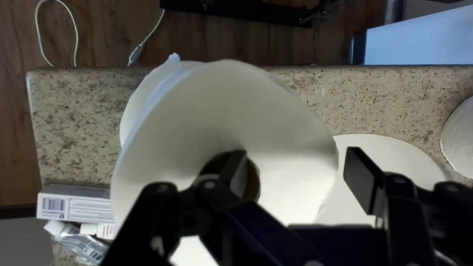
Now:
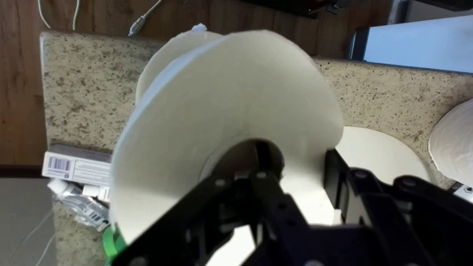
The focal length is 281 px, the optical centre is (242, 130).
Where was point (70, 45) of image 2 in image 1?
[56, 82]
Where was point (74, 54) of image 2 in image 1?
[60, 90]
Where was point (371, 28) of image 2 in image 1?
[368, 30]
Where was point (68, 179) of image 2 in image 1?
[64, 220]
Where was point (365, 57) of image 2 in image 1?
[366, 60]
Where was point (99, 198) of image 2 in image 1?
[98, 236]
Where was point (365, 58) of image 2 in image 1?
[365, 61]
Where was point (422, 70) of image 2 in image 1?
[422, 67]
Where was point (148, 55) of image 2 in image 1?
[135, 83]
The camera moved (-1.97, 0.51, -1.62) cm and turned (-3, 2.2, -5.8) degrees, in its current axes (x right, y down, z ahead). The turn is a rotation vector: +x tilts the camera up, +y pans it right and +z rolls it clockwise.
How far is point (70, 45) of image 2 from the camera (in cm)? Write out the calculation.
Match in image 1: (56, 82)
Lens distortion: small
Without the rotation = (56, 82) rotated by (3, -2.2, 5.8) degrees = (44, 45)
Parallax in x = 44 − 70 = -26 px
Pixels from centre = 44 − 242 = -198 px
Depth = (focal length × move right − pixels from centre × move ahead) ÷ parallax = (281 × (-1.97) − (-198) × (-1.62)) ÷ (-26) = (-553.57 − 320.76) ÷ (-26) = -874.33 ÷ (-26) = 33.6 cm
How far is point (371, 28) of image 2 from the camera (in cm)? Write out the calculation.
Match in image 1: (368, 30)
Lens distortion: small
Without the rotation = (368, 30) rotated by (3, -2.2, 5.8) degrees = (368, 28)
Parallax in x = 368 − 371 = -3 px, too small to triangulate
Depth ≈ 114.7 cm
